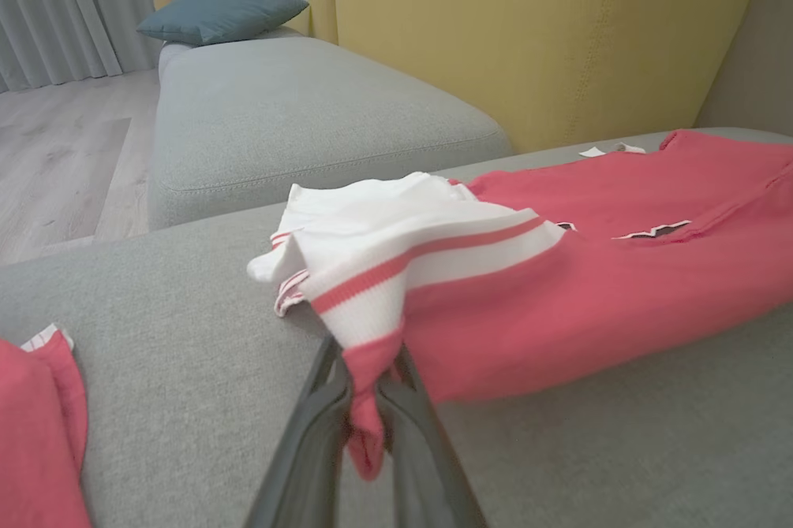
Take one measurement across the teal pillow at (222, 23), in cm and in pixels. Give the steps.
Physical size ≈ 53.0 cm
Edge pixels: (141, 23), (283, 23)
Size in pixels = 283 − 141 = 142 px
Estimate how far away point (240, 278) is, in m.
0.255
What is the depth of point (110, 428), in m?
0.175
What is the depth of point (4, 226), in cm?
110.8
